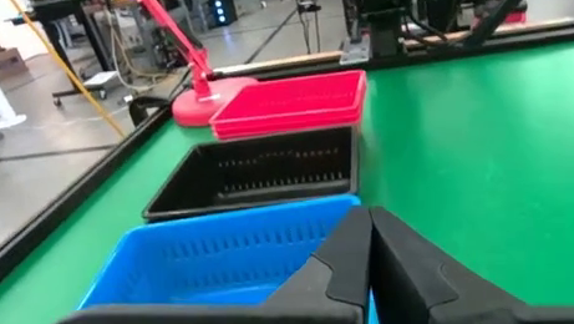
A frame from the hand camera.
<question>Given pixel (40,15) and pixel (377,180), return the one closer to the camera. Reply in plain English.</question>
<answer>Going with pixel (377,180).</answer>
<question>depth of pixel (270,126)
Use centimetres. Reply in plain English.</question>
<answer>Depth: 40.2cm.</answer>
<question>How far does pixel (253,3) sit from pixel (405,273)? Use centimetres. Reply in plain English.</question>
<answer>501.7cm</answer>
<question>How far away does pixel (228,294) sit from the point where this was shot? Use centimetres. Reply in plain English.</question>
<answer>Depth: 28.8cm.</answer>
